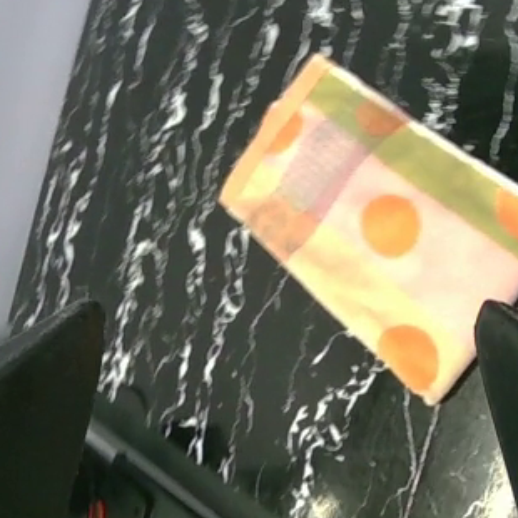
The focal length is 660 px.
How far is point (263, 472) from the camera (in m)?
0.494
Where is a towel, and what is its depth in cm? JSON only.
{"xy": [395, 226], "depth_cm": 43.0}
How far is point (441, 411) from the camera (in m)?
0.406
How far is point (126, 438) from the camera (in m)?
0.614
